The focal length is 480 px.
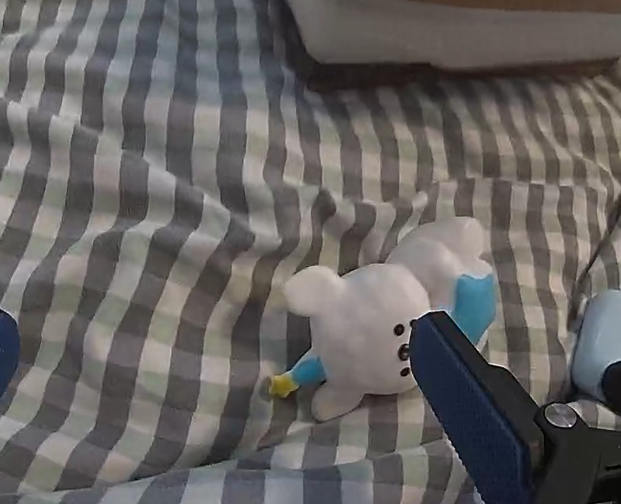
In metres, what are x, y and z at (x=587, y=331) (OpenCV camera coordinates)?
(0.118, 0.037, 0.176)

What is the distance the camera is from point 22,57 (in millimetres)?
161

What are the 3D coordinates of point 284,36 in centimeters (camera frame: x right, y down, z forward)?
(-0.9, -9.7, 20.2)

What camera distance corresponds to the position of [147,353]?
138 millimetres

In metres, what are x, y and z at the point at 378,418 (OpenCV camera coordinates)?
(0.024, 0.056, 0.153)

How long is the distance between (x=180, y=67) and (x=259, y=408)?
0.434ft

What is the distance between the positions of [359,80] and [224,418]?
152 mm

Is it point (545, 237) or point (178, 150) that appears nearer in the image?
point (178, 150)

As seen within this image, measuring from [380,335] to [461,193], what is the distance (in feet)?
0.317

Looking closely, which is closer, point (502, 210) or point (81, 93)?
point (81, 93)

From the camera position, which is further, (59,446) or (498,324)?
(498,324)

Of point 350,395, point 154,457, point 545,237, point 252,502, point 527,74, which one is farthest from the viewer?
point 527,74

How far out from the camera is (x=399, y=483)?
119mm

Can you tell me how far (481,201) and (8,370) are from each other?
0.632 ft

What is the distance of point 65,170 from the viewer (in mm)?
143

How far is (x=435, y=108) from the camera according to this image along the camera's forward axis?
0.217m

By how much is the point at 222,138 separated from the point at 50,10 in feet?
0.375

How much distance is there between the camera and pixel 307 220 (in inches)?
6.53

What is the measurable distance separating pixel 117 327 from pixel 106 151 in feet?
0.195

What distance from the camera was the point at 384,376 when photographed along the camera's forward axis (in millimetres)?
142

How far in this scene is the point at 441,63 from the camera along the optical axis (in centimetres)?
20.1

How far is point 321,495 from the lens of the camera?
0.356 ft

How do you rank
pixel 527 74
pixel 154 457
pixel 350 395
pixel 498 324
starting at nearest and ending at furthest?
pixel 154 457 → pixel 350 395 → pixel 498 324 → pixel 527 74
